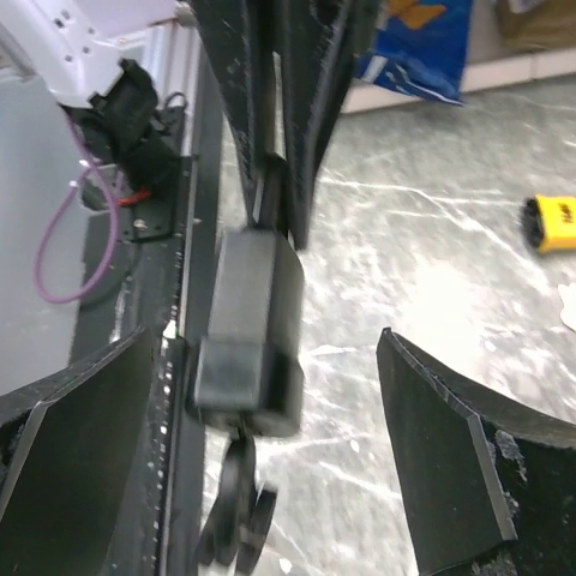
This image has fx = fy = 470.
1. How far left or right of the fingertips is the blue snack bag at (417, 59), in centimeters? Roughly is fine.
It comes to 14cm right.
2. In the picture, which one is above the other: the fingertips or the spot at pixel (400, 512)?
The fingertips appear above the spot at pixel (400, 512) in the picture.
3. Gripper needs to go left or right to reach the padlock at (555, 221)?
Right for the padlock at (555, 221).
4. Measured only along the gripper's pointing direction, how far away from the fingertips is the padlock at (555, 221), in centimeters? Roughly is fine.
Approx. 22cm.
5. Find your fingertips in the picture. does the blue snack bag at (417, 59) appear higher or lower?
In the picture, the blue snack bag at (417, 59) appears higher than the fingertips.
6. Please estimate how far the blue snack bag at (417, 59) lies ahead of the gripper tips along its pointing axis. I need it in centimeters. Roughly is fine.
About 39cm.
